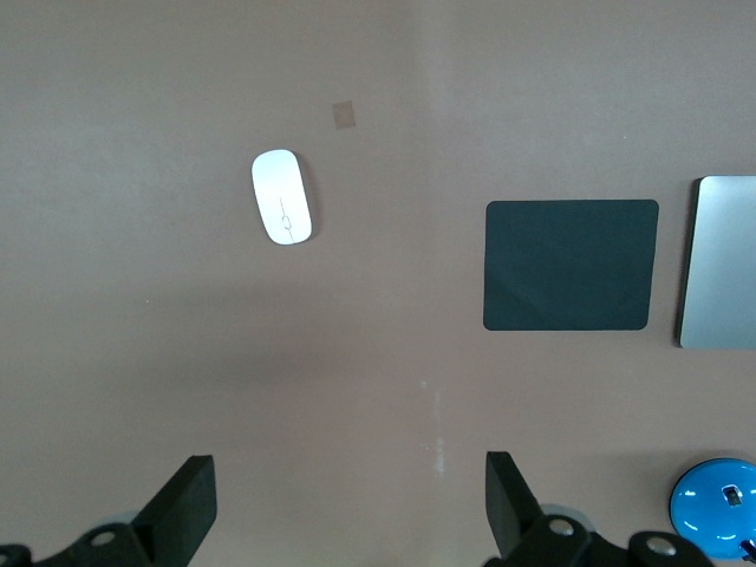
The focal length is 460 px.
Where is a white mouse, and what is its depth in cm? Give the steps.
Position in the image: (277, 176)
Edges: (270, 152), (293, 243)
Size in the image = √((293 - 270)² + (243 - 152)²) = 94 px
Physical size ≈ 11.3 cm
Depth = focal length × physical size / size in the image = 460 × 11.3 / 94 = 55.3 cm
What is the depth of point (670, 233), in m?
0.55
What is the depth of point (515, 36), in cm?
51.5
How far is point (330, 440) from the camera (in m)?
0.62
